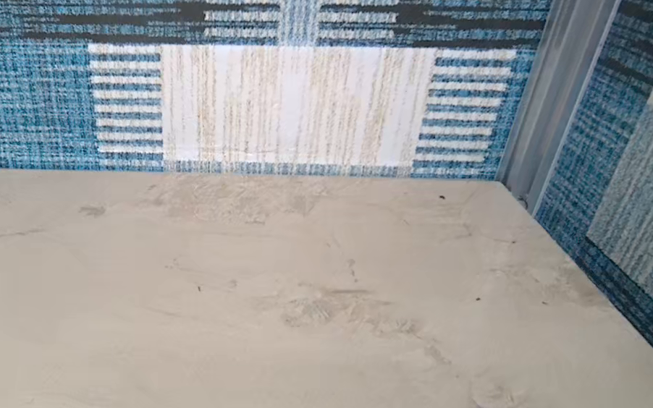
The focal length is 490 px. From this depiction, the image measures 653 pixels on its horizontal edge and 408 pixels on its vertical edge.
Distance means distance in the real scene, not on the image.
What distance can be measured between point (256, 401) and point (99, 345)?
0.10 meters

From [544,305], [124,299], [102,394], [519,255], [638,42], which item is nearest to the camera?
[102,394]

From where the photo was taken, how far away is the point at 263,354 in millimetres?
288

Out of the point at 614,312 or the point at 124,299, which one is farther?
the point at 614,312

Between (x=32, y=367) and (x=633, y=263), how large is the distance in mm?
437

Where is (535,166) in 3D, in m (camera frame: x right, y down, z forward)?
(0.186, -0.033, 0.534)

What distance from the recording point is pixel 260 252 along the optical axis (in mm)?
370

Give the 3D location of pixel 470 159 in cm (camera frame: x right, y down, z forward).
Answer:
(13.5, -4.1, 55.1)

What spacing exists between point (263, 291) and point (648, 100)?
31.6 centimetres

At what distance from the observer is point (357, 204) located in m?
0.45

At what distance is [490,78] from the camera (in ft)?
1.69

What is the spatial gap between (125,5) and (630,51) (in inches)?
16.19

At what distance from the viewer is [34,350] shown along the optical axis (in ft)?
0.83

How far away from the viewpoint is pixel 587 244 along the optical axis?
1.602 feet

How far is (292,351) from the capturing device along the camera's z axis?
294 mm

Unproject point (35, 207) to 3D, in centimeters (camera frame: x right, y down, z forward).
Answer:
(-24.7, 0.3, 36.9)

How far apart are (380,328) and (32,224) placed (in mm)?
274

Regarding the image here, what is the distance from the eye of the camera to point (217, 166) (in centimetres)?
50.4

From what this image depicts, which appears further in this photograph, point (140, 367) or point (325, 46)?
point (325, 46)

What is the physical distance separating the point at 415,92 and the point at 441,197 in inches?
3.93

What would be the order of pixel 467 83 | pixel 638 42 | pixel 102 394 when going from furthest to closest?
pixel 467 83 > pixel 638 42 > pixel 102 394

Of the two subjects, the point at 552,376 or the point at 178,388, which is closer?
the point at 178,388

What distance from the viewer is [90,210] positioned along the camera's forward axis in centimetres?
37.9
